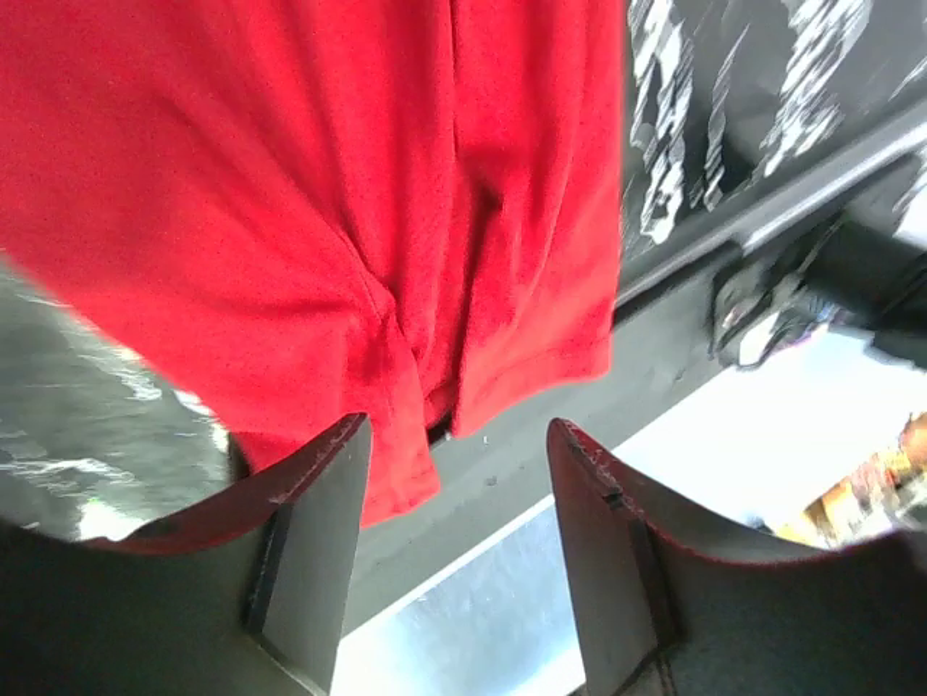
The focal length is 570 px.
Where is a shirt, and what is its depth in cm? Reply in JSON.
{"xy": [333, 218], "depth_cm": 21.2}
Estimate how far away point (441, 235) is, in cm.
23.8
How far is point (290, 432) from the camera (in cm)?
25.5
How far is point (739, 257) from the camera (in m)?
0.367
